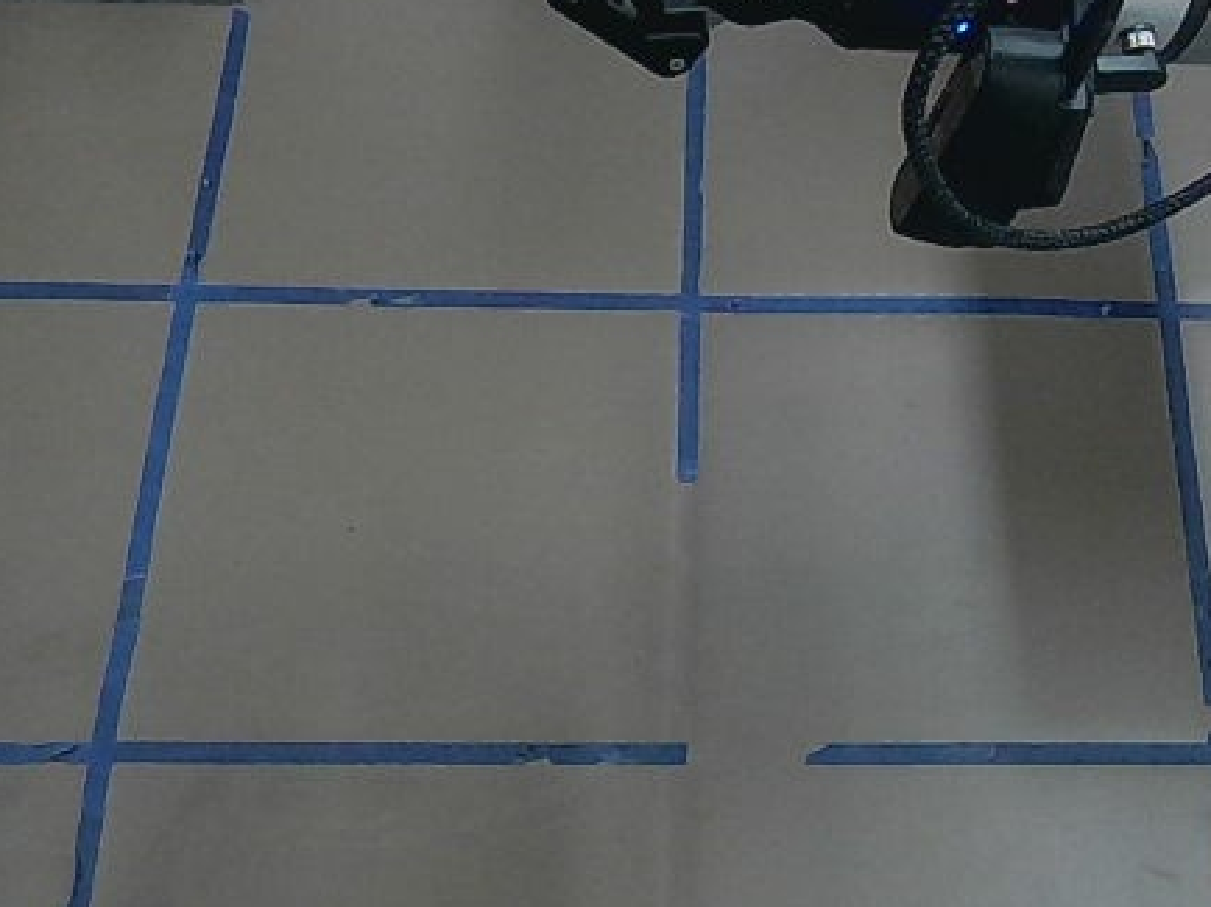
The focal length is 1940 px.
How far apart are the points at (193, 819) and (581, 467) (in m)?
0.23
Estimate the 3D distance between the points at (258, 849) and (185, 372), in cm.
24.5
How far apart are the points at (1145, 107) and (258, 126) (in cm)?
46.9
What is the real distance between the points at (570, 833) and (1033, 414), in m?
0.30
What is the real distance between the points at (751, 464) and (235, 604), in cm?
24.4
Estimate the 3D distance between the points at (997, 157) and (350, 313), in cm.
50.3
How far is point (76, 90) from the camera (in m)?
1.02
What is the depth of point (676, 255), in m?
0.98
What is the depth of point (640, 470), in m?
0.92
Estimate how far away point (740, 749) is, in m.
0.85
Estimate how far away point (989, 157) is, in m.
0.54
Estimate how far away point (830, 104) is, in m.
1.03
